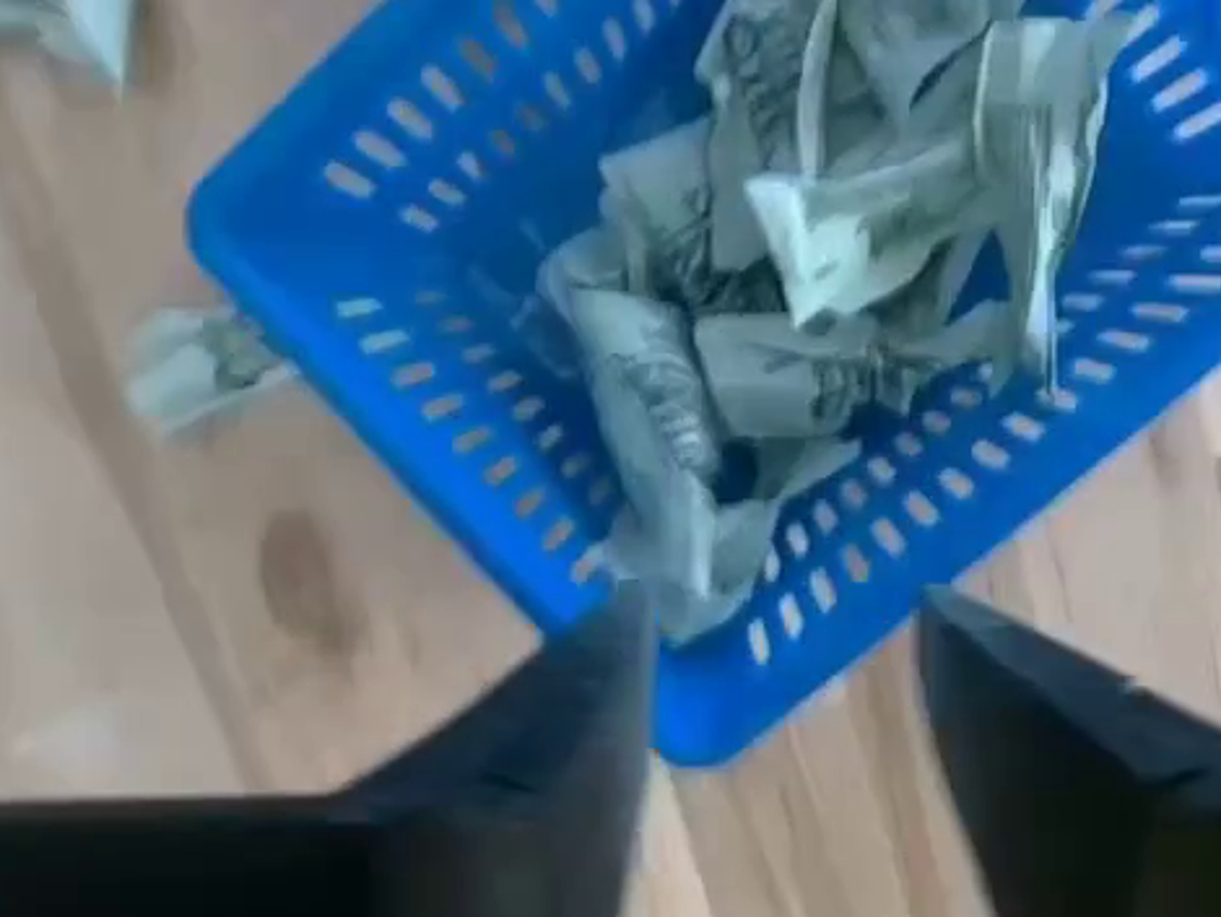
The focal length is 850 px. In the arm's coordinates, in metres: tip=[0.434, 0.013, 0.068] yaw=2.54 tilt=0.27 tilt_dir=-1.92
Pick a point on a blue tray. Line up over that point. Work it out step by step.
Blue tray: at (1118, 287)
Going straight down, the gripper lands at: (795, 553)
Offset right in the picture ≈ 0.055 m
Offset up in the picture ≈ 0.047 m
Picture right, in the arm's axes = (cos(yaw), sin(yaw)) = (cos(2.54), sin(2.54)) = (-0.824, 0.566)
Picture up, in the arm's axes = (-sin(yaw), cos(yaw)) = (-0.566, -0.824)
Move = offset right × picture right + offset up × picture up = 0.055 × (-0.824, 0.566) + 0.047 × (-0.566, -0.824) = (-0.072, -0.008) m
Target = tip + move = (0.434, 0.013) + (-0.072, -0.008) = (0.362, 0.005) m
Distance to move = √((-0.072)² + (-0.008)²) = 0.072 m
Lined up before the move (within 0.02 m)? 0.072 ≥ 0.02, so no
